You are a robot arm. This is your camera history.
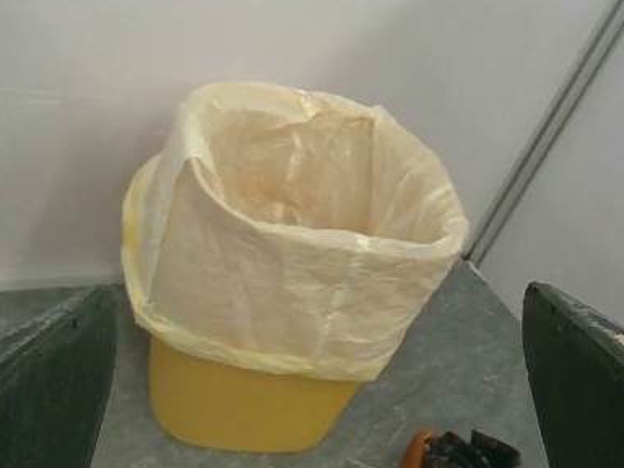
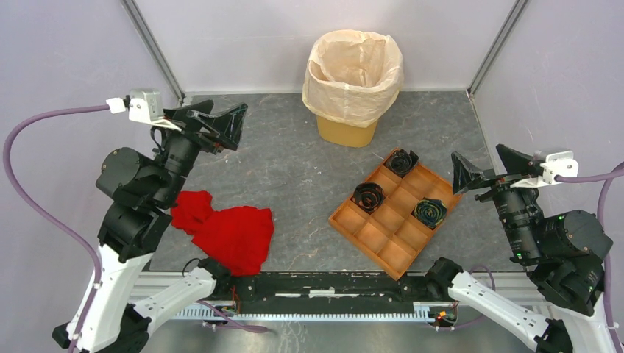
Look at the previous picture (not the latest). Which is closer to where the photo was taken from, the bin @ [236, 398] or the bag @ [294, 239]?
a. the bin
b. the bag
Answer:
b. the bag
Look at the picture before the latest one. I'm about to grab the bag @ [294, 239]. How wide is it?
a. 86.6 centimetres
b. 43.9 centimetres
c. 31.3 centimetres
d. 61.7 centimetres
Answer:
c. 31.3 centimetres
